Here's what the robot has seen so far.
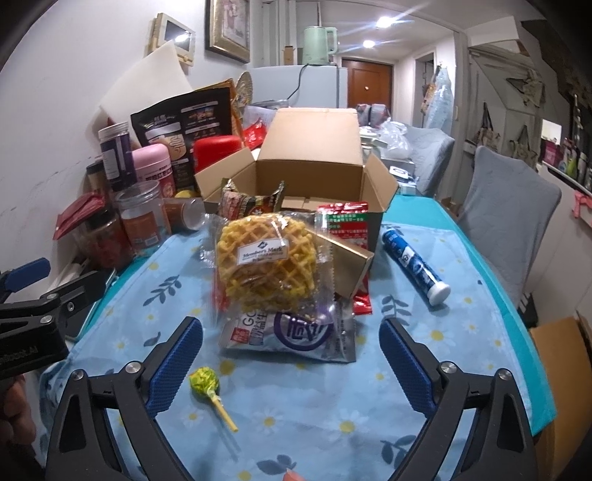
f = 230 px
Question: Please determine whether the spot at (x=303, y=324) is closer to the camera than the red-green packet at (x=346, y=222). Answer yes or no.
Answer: yes

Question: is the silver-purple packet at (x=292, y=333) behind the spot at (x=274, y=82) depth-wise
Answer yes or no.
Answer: no

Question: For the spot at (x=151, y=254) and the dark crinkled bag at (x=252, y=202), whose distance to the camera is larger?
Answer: the spot at (x=151, y=254)

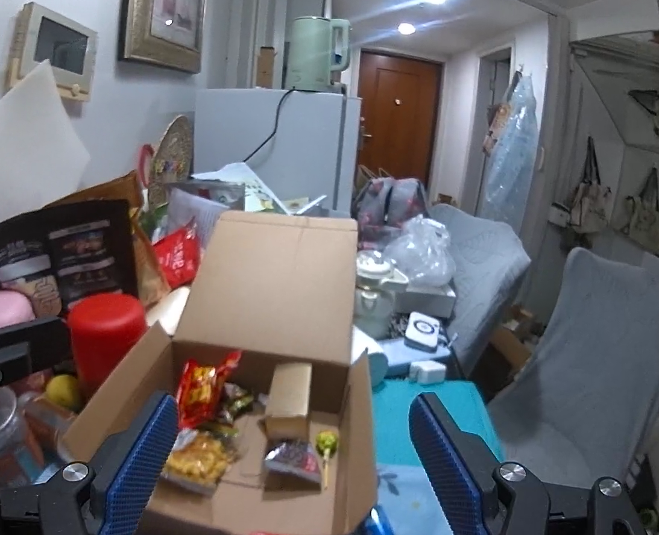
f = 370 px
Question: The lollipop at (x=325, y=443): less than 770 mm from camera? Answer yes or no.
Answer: yes

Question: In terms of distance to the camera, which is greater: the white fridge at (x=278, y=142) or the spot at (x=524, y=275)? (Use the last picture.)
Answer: the white fridge at (x=278, y=142)

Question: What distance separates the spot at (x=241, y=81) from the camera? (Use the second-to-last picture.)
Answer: 656 mm

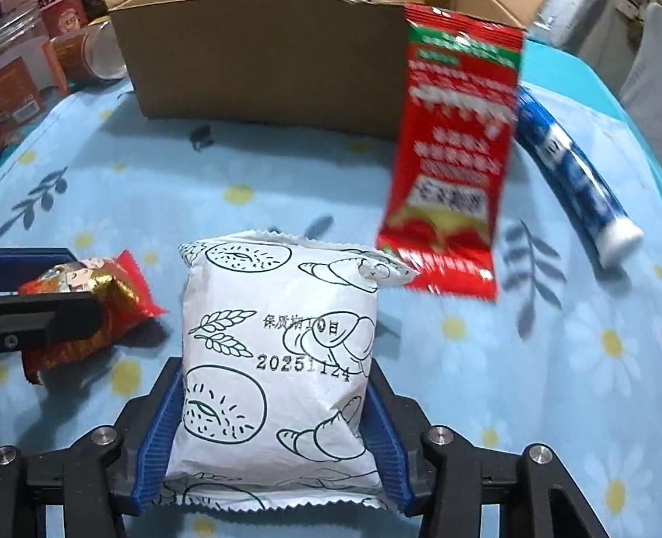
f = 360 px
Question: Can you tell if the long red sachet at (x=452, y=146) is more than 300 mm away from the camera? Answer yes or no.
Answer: no

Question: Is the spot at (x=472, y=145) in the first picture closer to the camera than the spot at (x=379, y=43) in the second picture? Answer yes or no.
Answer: yes

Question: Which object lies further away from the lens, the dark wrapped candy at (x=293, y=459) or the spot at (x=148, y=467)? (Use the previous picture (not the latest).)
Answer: the dark wrapped candy at (x=293, y=459)

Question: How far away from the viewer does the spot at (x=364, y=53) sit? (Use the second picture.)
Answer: 3501 mm

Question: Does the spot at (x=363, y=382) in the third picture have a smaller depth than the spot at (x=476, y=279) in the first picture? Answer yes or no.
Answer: yes

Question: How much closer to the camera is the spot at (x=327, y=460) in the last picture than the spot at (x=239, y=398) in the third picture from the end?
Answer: 84 mm

